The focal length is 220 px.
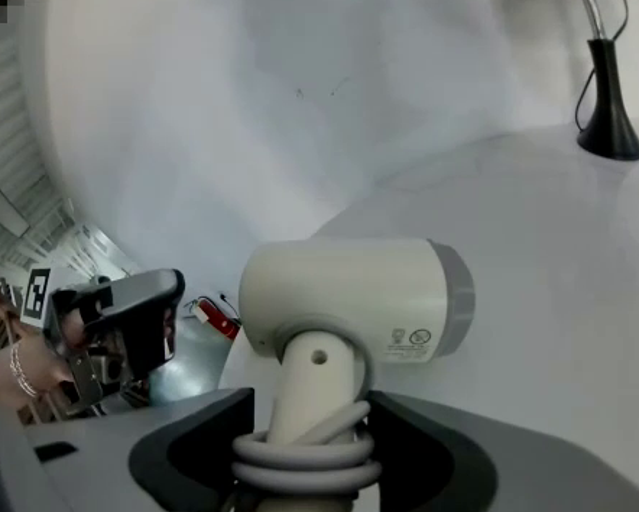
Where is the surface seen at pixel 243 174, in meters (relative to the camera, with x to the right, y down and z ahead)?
(-0.219, -0.242, 0.611)

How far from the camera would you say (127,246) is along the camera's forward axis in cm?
180.6

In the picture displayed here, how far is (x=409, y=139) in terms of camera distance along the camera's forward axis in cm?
38.7

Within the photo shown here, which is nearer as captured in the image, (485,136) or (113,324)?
(113,324)

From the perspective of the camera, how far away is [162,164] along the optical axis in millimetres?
706

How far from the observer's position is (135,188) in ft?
3.020

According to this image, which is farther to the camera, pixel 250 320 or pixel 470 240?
pixel 470 240

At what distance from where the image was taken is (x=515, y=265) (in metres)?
0.153

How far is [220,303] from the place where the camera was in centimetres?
161.6

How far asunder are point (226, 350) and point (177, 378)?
0.771 metres

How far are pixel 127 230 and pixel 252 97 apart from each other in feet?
5.775

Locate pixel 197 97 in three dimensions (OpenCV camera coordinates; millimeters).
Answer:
(-310, -421, 470)

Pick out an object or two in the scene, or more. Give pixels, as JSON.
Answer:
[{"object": "cream hair dryer", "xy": [346, 301]}, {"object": "table lamp", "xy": [605, 67]}, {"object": "round white table", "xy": [605, 310]}]

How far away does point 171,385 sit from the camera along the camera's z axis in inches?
72.01

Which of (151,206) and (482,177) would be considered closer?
(482,177)

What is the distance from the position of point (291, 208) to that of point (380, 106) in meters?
0.362

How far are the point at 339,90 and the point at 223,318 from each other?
1.759 meters

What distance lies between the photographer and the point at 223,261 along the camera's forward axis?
108.2cm
